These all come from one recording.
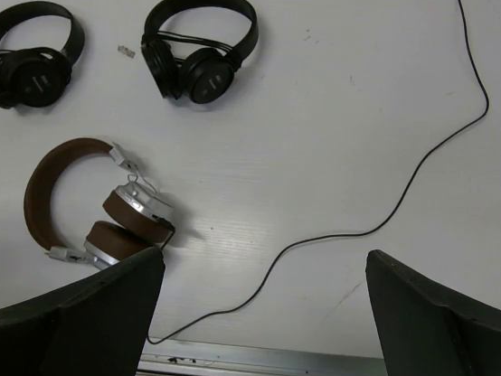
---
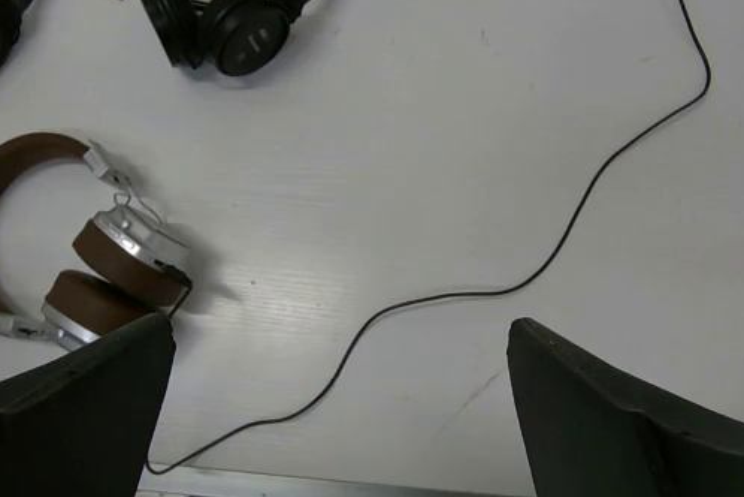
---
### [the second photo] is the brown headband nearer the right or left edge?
Left

